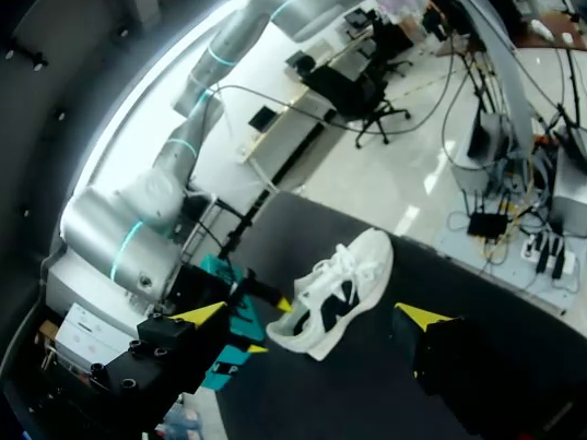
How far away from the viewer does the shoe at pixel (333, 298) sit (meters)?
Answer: 0.377 meters.
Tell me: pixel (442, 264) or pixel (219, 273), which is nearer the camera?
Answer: Pixel (442, 264).
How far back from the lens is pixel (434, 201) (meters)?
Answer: 1.255 meters.
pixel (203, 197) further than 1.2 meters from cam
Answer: Yes.
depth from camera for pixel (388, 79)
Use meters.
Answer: 2.793 meters.
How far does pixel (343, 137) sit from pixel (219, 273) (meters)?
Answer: 2.513 meters.
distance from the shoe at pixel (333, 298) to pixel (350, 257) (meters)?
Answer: 0.079 meters.
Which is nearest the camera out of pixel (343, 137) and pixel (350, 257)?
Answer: Pixel (350, 257).
